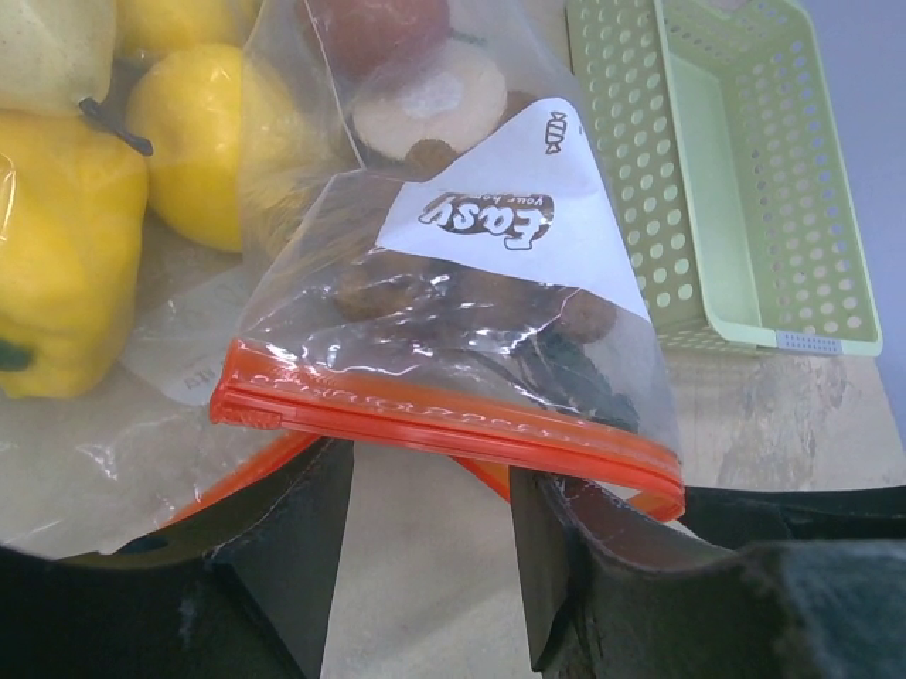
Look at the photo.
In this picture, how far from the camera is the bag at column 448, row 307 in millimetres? 118 mm
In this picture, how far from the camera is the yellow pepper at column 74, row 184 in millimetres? 160 mm
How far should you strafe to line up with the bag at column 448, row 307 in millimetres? Right 6 mm
